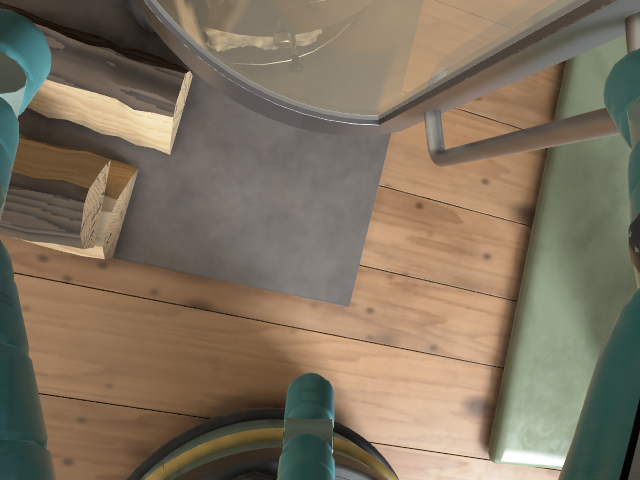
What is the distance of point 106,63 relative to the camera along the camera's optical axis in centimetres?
70.3

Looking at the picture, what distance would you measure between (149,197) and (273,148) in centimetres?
22.8

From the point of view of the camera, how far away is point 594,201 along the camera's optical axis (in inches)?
37.50

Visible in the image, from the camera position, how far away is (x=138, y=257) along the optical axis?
81.7 centimetres

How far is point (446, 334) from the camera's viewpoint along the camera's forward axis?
0.945 metres

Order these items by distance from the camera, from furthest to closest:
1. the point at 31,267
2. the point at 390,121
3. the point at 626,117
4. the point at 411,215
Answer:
the point at 411,215 > the point at 31,267 > the point at 390,121 > the point at 626,117

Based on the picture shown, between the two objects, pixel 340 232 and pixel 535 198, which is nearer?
pixel 340 232

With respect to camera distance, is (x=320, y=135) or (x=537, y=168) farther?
(x=537, y=168)

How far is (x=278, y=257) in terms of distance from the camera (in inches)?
34.05

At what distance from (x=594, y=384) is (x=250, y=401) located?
0.873m

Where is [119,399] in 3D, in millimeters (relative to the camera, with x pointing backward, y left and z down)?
(-828, 345, 275)

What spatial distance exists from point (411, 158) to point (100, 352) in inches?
25.65

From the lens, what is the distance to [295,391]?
177mm

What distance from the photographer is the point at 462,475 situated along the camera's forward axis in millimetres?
972

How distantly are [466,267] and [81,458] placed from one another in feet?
2.541

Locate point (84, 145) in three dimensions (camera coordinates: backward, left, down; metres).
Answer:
(-0.788, 0.386, -0.155)

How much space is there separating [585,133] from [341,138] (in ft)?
2.150

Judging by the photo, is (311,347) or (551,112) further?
(551,112)

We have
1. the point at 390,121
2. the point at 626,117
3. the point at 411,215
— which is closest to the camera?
the point at 626,117

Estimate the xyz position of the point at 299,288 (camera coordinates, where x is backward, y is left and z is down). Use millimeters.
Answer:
(-876, 37, 88)

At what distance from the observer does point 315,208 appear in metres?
0.873

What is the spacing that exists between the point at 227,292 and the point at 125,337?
7.35 inches

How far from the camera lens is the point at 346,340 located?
2.966 feet
